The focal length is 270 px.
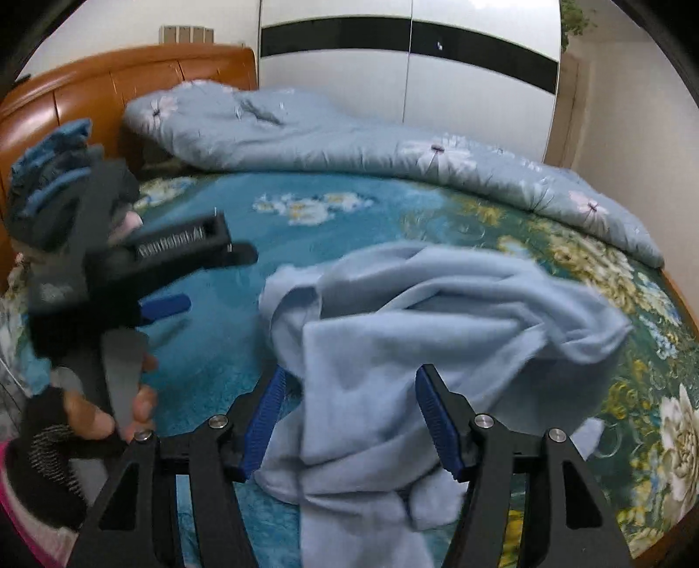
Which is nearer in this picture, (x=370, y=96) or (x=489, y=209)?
(x=489, y=209)

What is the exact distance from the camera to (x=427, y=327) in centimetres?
12.1

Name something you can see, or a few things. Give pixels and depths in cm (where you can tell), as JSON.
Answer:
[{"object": "crumpled light blue garment", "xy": [415, 332], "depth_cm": 12.0}, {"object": "teal floral bedspread", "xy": [262, 236], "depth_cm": 37.0}, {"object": "rolled grey-blue floral duvet", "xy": [350, 140], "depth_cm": 61.3}, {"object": "white wardrobe", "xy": [393, 57]}, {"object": "wooden headboard", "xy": [88, 88]}]

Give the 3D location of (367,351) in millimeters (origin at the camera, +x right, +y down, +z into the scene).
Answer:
(9, 24, 122)

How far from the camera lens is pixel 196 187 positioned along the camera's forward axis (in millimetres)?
557

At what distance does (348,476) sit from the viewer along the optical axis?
11.0 centimetres

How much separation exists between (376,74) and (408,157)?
1251 millimetres

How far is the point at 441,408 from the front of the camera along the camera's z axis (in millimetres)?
80

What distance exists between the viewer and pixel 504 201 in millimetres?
504

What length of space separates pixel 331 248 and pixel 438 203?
0.260 metres

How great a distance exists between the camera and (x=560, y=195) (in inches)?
18.10

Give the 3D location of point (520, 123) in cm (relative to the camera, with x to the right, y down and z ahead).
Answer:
(106.2, -108.7, 112.1)

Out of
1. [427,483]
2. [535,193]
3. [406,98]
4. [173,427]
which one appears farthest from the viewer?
[406,98]

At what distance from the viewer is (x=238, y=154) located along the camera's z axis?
0.590 meters

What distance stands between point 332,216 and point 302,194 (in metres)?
0.118

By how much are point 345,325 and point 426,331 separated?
0.124ft

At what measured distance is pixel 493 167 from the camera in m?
0.509
